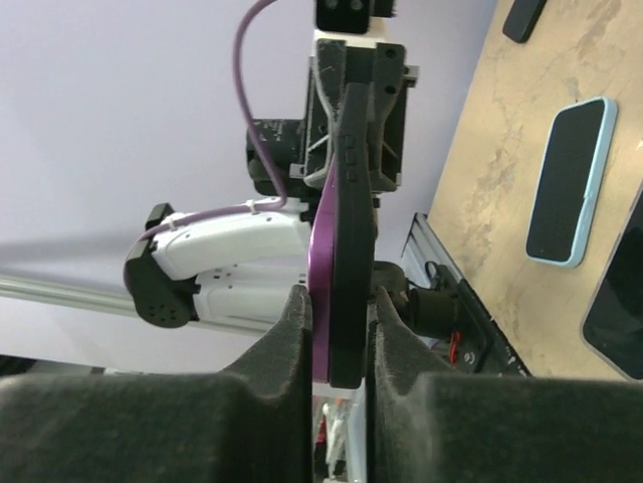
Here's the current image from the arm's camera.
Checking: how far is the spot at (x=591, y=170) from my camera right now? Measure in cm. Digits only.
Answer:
35.7
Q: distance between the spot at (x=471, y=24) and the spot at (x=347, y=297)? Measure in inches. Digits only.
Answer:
27.5
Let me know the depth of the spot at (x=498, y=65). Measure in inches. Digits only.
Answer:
23.6
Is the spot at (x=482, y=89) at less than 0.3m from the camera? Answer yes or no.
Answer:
No
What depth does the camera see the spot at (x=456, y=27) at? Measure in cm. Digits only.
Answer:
68.4
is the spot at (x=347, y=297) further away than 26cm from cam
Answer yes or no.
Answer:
No
